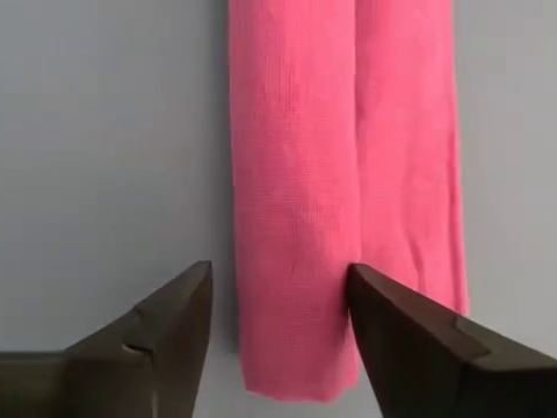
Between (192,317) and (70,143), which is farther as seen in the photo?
(70,143)

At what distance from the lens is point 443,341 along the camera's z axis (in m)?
0.067

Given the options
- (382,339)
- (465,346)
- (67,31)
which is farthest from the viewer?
(67,31)

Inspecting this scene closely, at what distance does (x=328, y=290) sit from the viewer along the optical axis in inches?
4.30

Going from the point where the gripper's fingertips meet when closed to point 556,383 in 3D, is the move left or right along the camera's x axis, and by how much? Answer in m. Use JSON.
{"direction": "right", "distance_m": 0.031}

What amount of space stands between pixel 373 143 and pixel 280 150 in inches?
1.65

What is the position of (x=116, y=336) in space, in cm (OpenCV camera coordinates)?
(-2.7, 2.1, 6.1)

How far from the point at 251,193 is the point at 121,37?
0.214ft

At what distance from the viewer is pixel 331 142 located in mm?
110

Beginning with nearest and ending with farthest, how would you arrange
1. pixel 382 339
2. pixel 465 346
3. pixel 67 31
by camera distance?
pixel 465 346 < pixel 382 339 < pixel 67 31

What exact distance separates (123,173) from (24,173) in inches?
1.10

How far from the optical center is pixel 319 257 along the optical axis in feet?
0.354

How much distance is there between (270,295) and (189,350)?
0.035 m

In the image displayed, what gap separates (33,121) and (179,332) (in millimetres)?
82

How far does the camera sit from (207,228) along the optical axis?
0.127 m

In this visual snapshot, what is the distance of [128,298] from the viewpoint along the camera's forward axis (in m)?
0.116

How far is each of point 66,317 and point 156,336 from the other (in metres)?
0.066

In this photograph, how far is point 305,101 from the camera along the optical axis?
0.106 metres

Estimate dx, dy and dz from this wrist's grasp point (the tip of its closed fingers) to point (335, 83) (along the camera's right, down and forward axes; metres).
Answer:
(0.015, -0.055, 0.001)

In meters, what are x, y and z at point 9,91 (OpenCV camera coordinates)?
(-0.078, -0.034, 0.103)

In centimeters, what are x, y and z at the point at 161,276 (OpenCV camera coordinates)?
(-3.8, 2.2, 12.0)

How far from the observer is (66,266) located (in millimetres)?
109

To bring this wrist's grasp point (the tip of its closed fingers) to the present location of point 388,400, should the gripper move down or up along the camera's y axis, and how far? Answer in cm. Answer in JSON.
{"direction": "down", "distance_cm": 2.3}

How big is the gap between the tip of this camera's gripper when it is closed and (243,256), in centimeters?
1.3

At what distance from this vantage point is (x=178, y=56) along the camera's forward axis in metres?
0.123

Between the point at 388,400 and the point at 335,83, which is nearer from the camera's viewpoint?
the point at 388,400

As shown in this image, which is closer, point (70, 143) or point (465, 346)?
point (465, 346)
